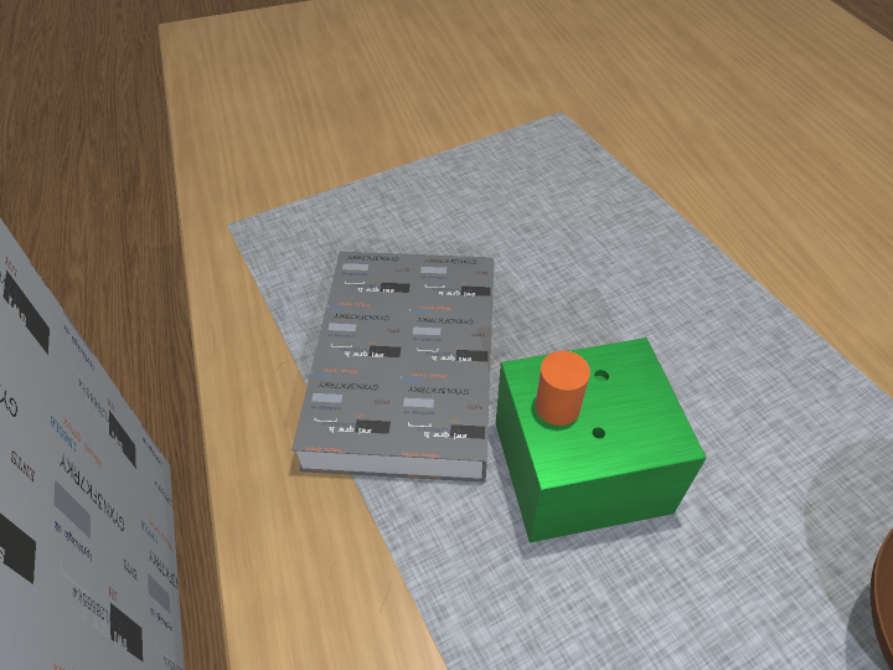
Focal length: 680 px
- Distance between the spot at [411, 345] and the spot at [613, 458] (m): 0.160
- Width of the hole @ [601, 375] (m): 0.008
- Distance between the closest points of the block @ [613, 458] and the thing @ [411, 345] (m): 0.005
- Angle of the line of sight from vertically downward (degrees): 39
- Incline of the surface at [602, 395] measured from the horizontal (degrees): 0
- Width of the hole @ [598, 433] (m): 0.007
